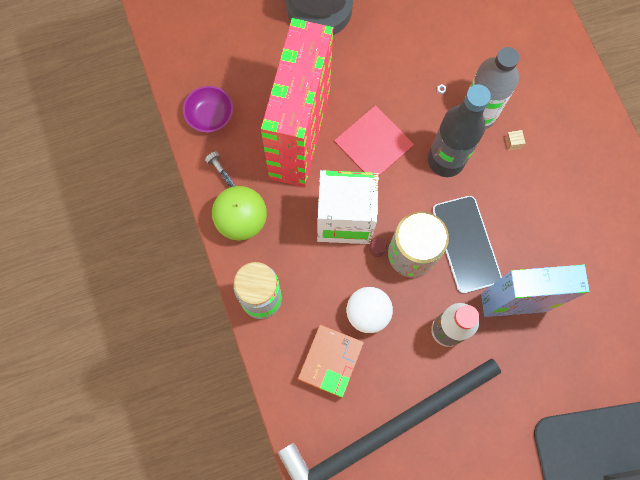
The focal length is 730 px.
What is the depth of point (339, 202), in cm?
99.5
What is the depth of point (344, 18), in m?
1.174
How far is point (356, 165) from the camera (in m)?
1.147
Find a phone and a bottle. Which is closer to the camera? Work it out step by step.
Phone: at (468, 245), depth ~ 110.9 cm
Bottle: at (459, 133), depth ~ 99.5 cm
Compare the depths: 99.5 < 110.9
Answer: bottle
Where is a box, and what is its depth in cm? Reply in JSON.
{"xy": [534, 290], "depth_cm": 92.5}
